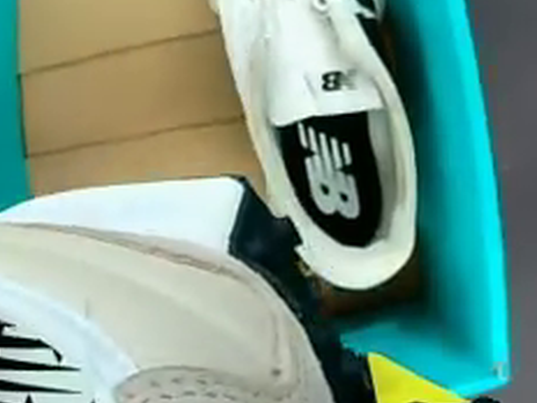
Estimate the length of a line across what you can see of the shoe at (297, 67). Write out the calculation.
Actual size ≈ 7.3 cm
Endpoints: (235, 79), (379, 53)
Apparent size = √((379 − 235)² + (79 − 53)²) = 146 px
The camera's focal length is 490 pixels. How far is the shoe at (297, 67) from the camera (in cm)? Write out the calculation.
Depth = focal length × actual size / apparent size = 490 × 7.3 / 146 = 24.5 cm
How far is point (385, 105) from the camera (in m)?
0.243
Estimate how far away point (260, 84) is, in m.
0.235
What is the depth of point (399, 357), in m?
0.248
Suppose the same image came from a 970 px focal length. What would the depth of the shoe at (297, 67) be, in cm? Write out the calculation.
Depth = focal length × actual size / apparent size = 970 × 7.3 / 146 = 48.5 cm
